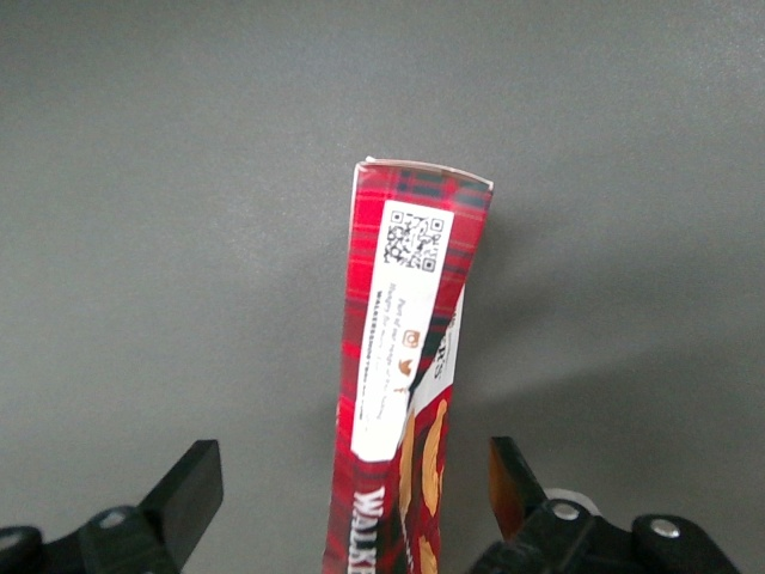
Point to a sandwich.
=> Not in frame.
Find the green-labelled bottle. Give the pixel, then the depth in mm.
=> No green-labelled bottle in this image.
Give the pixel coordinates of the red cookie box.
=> (407, 383)
